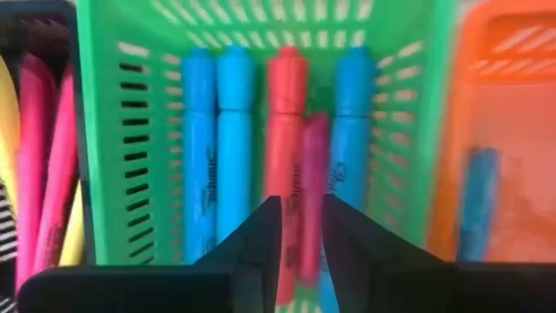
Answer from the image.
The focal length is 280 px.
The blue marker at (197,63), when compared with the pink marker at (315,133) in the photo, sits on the left.
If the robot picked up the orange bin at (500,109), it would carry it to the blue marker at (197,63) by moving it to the left in the frame.
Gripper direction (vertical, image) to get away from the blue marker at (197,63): down.
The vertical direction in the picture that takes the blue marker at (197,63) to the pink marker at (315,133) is down.
